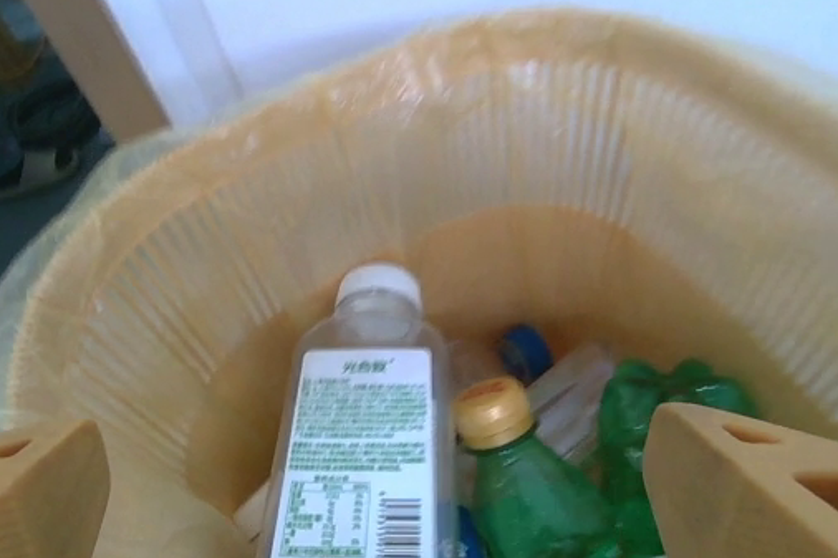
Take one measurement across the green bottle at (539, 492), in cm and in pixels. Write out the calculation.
True size ≈ 4.7 cm
Opposite edges: (474, 518), (583, 475)
Size in pixels = sqrt((583 - 474)^2 + (518 - 475)^2) = 117 px
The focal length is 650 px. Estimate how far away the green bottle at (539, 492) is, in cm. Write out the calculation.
Depth = focal length * true size / size in pixels = 650 * 4.7 / 117 = 26.1 cm
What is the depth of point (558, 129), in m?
0.27
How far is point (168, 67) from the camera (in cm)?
47.5
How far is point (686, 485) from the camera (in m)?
0.08
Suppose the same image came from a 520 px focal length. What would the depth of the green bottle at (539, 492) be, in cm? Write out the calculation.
Depth = focal length * true size / size in pixels = 520 * 4.7 / 117 = 20.9 cm
